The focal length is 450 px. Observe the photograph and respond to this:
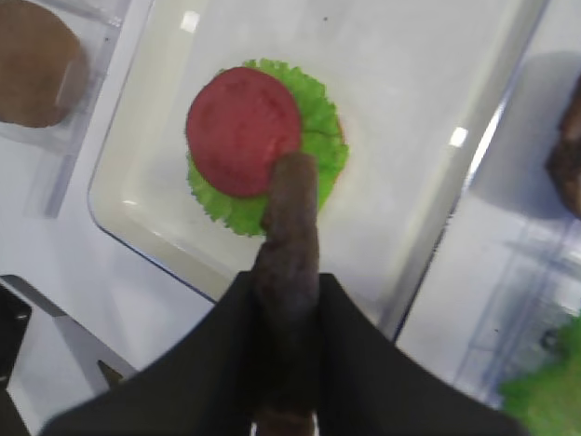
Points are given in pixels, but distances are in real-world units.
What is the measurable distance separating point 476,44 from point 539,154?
0.239 ft

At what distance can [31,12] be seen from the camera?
33.5 cm

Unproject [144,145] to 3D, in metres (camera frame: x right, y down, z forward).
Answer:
(-0.117, -0.058, 0.365)

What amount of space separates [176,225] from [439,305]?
199 mm

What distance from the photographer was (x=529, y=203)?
0.251m

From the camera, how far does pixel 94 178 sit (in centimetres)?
35.4

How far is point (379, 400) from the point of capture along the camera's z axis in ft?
0.208

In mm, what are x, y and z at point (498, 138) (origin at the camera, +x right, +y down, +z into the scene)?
(118, -45, 259)

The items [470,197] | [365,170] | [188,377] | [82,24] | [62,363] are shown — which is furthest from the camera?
[62,363]

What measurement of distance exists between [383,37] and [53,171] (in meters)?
0.309

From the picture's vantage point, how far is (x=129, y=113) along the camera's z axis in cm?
35.2

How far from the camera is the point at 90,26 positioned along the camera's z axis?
39.2 cm

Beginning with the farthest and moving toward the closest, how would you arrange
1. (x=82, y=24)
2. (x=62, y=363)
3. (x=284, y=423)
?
(x=62, y=363) → (x=82, y=24) → (x=284, y=423)

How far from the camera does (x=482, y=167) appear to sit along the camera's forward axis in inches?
10.30

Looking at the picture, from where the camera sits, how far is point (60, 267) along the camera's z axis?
40.8 centimetres

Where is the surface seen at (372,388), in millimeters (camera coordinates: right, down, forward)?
(12, 25, 67)

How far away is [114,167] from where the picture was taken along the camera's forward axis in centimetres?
36.1

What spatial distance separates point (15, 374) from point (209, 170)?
1.097ft

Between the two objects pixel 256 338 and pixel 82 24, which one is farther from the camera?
pixel 82 24

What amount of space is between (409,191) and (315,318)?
0.625 ft

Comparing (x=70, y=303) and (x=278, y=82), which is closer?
(x=278, y=82)

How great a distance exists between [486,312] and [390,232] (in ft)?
0.226

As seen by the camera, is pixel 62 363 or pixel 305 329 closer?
pixel 305 329
